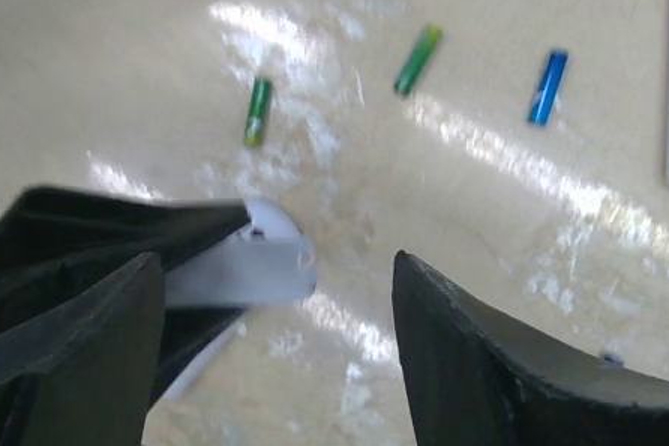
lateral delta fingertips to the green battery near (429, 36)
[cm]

8.8 cm to the right.

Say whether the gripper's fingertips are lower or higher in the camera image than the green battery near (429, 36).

Lower.

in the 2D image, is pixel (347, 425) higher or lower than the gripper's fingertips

Lower.

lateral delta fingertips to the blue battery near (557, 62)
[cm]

15.7 cm to the right.

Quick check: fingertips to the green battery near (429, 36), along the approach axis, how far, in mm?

210 mm.

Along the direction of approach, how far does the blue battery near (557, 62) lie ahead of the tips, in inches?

7.4 in.

